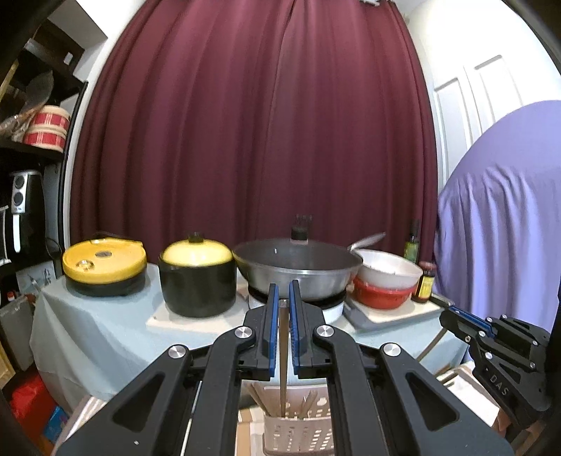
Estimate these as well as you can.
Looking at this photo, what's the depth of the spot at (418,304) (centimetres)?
56.5

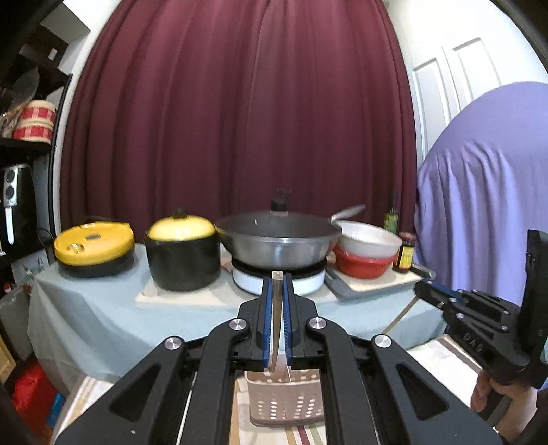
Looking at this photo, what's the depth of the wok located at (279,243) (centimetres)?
41.5

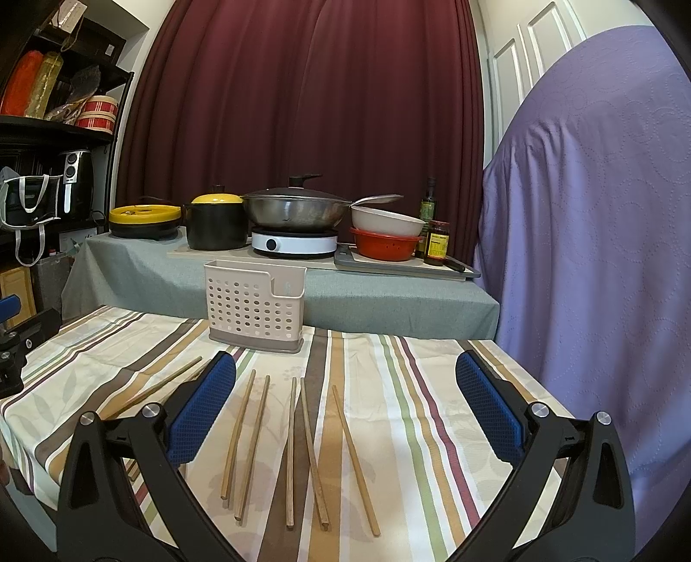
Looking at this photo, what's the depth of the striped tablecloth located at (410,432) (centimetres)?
28.5

